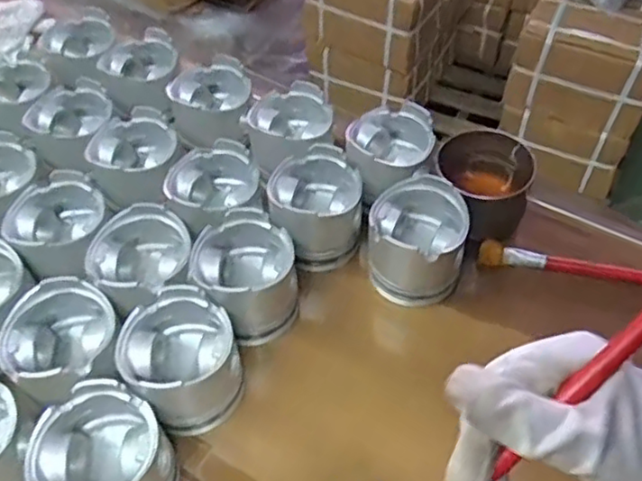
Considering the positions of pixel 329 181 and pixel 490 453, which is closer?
pixel 490 453

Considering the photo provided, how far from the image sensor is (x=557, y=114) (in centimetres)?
159.0

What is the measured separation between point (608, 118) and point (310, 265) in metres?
1.198

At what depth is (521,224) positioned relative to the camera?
699mm

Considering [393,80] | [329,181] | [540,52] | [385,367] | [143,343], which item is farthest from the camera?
[393,80]

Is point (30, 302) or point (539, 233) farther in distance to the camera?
point (539, 233)

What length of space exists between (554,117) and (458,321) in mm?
1169

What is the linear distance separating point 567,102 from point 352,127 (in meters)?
1.072

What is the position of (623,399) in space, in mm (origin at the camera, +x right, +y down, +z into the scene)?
(121, 64, 248)

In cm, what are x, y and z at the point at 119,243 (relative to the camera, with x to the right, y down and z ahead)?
(-19.0, 0.3, 60.3)

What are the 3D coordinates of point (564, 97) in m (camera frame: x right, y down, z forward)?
(0.607, -0.357, 1.548)

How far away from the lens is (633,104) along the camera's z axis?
1.484 metres

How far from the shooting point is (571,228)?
672 mm

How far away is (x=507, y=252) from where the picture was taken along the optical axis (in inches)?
25.29

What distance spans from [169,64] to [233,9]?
3.742 ft

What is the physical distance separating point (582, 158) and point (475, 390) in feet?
5.215

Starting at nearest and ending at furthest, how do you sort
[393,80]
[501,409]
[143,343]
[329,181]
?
[501,409] → [143,343] → [329,181] → [393,80]

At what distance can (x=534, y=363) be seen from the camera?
266 mm

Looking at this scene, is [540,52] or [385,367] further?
[540,52]

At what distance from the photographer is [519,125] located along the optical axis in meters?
1.649

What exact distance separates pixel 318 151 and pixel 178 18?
1465 mm

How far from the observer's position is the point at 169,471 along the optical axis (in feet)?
1.600

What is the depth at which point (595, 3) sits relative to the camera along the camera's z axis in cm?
154.3
